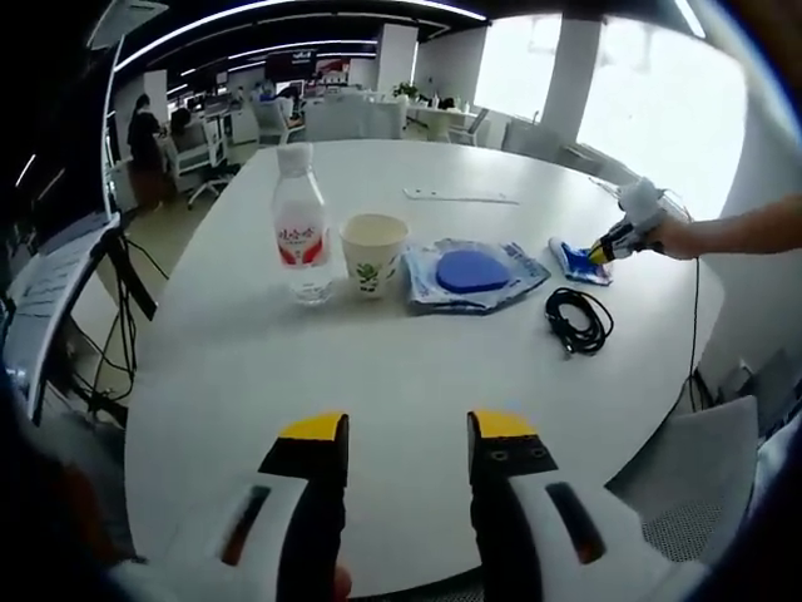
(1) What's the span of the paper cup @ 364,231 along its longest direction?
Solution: 9.7 cm.
